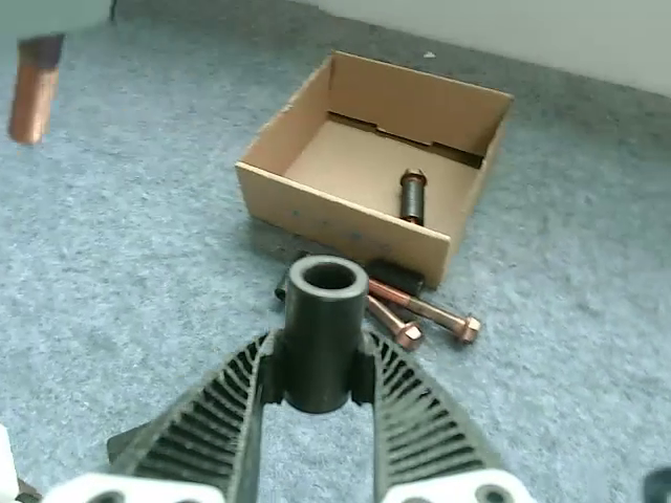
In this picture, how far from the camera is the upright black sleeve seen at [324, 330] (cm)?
10.6cm.
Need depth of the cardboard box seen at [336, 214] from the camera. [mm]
303mm.
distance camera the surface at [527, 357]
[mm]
283mm.
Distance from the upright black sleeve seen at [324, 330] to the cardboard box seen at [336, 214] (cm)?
20.1cm.
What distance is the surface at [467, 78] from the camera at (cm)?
46.1cm.
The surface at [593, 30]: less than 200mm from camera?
No.
